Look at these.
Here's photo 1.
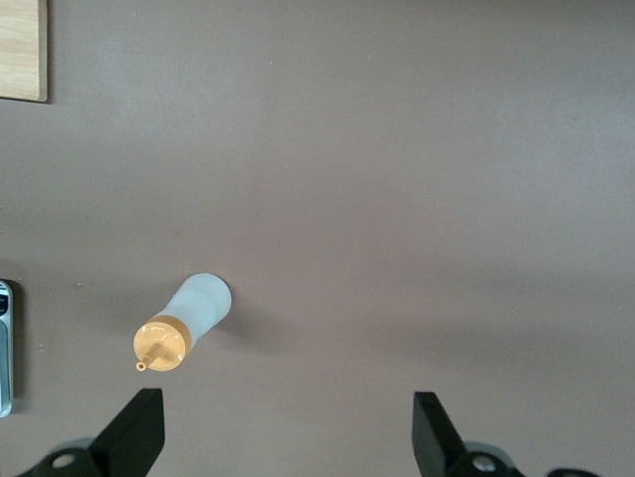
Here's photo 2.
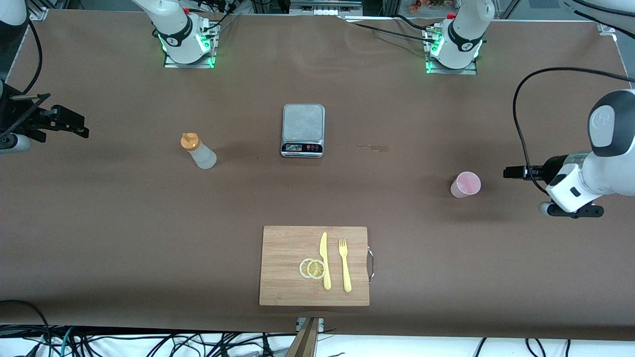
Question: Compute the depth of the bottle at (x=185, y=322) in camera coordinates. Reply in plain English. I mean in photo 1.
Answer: Estimated at 43.7 centimetres.

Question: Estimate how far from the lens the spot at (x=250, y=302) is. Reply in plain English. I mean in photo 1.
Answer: 57.3 centimetres from the camera.

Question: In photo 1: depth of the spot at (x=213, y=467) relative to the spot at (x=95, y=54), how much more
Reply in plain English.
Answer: That's about 9.4 centimetres.

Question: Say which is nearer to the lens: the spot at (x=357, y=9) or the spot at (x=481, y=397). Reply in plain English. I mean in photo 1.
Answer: The nearer one is the spot at (x=357, y=9).

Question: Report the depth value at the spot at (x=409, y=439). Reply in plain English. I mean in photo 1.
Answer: Around 59.8 centimetres.

